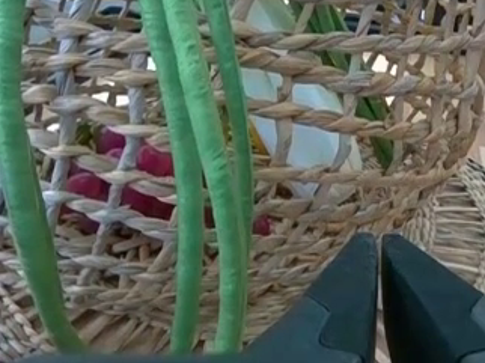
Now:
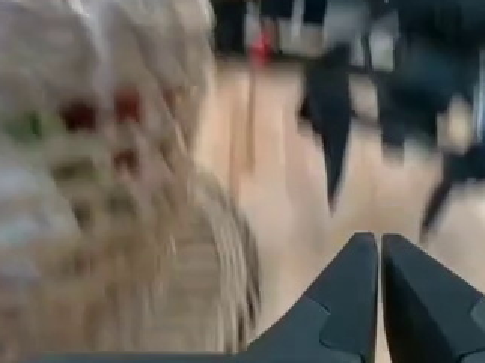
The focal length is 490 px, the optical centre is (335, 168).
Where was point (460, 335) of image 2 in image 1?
on the gripper
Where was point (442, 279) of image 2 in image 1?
on the gripper
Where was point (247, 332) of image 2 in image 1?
out of view
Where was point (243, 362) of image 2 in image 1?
on the gripper
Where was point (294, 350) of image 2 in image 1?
on the gripper
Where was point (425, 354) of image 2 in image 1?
on the gripper
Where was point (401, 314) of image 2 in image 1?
on the gripper
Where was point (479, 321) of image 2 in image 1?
on the gripper
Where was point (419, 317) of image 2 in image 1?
on the gripper
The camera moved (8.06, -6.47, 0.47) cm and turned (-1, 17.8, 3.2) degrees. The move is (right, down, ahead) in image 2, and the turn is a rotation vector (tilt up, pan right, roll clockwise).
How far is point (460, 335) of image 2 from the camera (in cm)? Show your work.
In image 1: it moves with the camera, so can't triangulate
Depth by eye ≈ 6.2 cm
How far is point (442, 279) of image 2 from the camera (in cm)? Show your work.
In image 1: it moves with the camera, so can't triangulate
Depth by eye ≈ 8.0 cm
